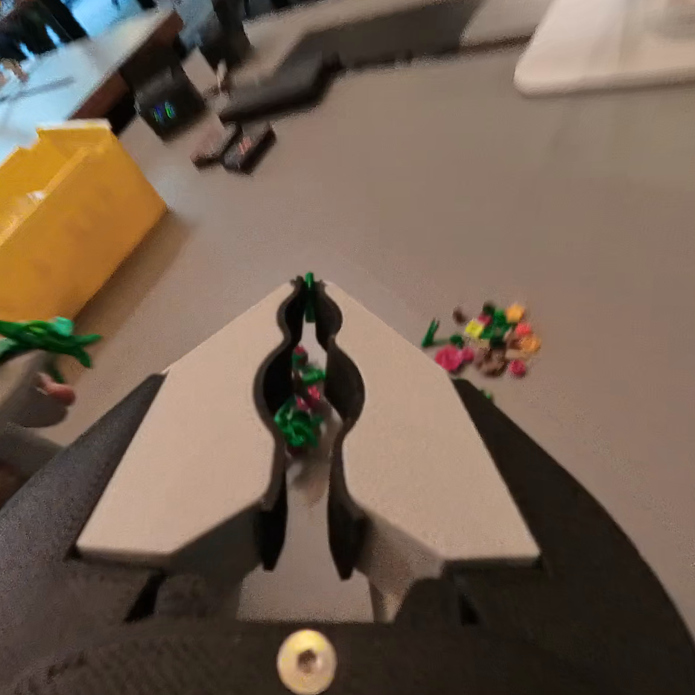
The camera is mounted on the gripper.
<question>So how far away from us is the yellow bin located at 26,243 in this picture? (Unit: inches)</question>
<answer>16.1 in.</answer>
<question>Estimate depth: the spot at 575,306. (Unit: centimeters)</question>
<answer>It's about 25.7 cm away.</answer>
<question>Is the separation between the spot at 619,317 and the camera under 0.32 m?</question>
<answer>Yes</answer>
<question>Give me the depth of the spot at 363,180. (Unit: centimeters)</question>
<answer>It's roughly 39.1 cm from the lens.</answer>
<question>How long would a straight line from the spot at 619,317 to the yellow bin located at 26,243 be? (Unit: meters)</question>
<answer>Approximately 0.456 m.</answer>
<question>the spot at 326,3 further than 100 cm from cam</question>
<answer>No</answer>
